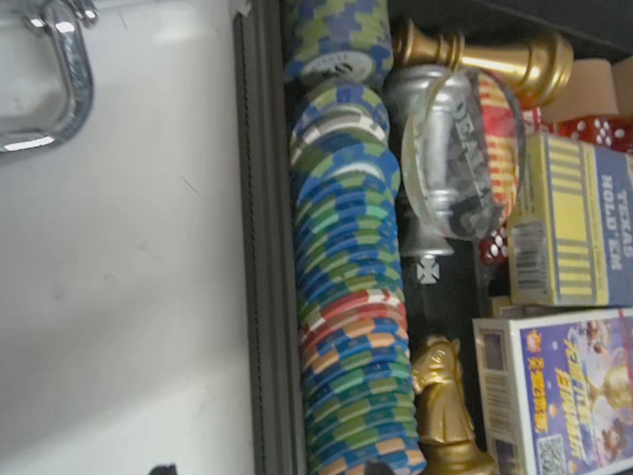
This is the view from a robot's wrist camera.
Q: From where this photo was taken, how far away is the surface at (203, 78)?
(1) 31 cm (2) 17 cm
A: 2
Q: Say the depth of the surface at (481, 242).
(1) 70 cm (2) 12 cm (3) 39 cm (4) 22 cm
A: 4
Q: Give me the range from the camera to the surface at (296, 21).
(1) 34 cm (2) 8 cm (3) 4 cm (4) 17 cm
A: 4
Q: Let me know the depth of the surface at (388, 338).
(1) 32 cm (2) 129 cm (3) 65 cm (4) 16 cm
A: 4
Q: Can you tell how far the surface at (329, 218) is from the camera?
(1) 16 cm (2) 35 cm
A: 1
Q: Please tell me the depth of the surface at (492, 1) as seen from the camera.
(1) 87 cm (2) 36 cm (3) 56 cm (4) 23 cm
A: 4
Q: Work out how far the surface at (516, 466) is from the camera's viewpoint.
(1) 19 cm (2) 41 cm
A: 1
